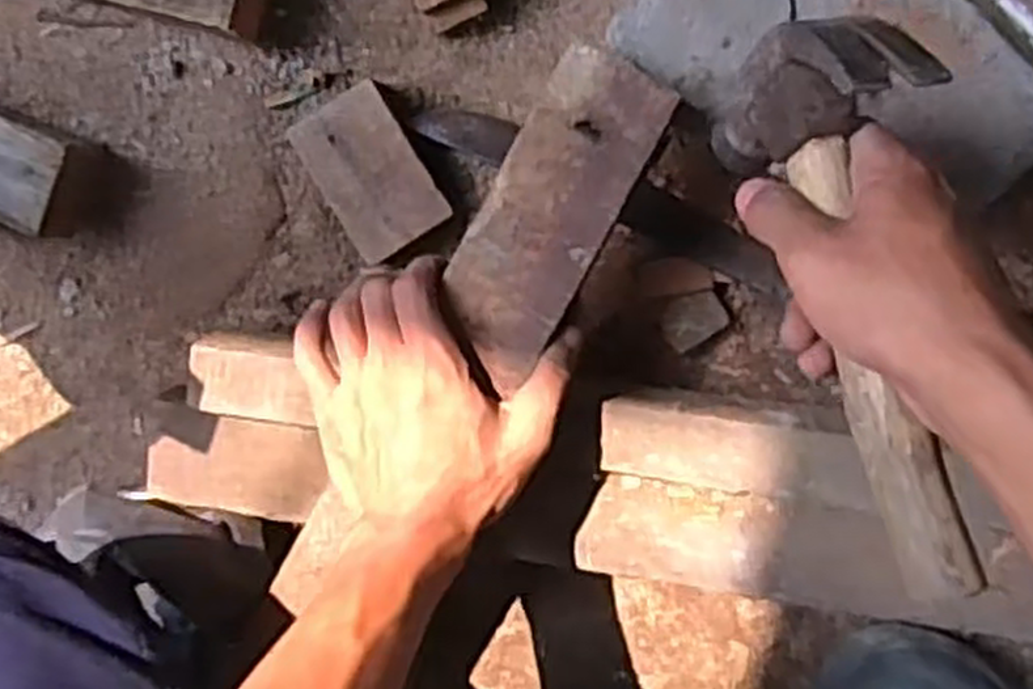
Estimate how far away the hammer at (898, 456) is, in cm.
38.7
